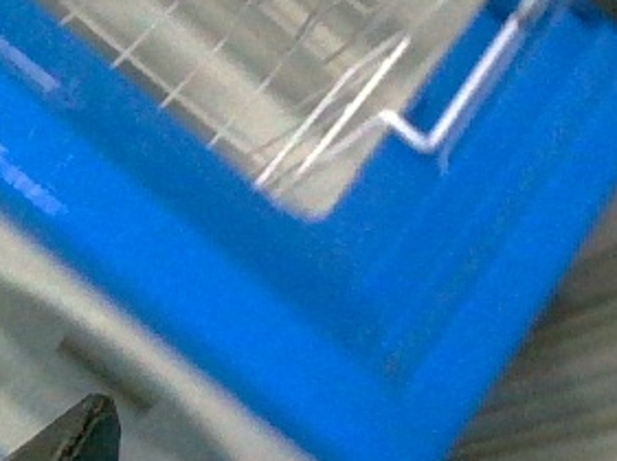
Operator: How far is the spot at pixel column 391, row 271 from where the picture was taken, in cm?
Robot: 27.7 centimetres.
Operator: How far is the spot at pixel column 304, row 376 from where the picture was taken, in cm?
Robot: 23.6 centimetres.
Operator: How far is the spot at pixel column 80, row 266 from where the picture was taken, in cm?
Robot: 23.4 centimetres.
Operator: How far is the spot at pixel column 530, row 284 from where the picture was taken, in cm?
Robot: 26.4 centimetres.
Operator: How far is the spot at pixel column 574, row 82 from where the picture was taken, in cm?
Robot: 30.2 centimetres.
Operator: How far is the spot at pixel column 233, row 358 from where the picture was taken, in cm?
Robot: 23.2 centimetres.
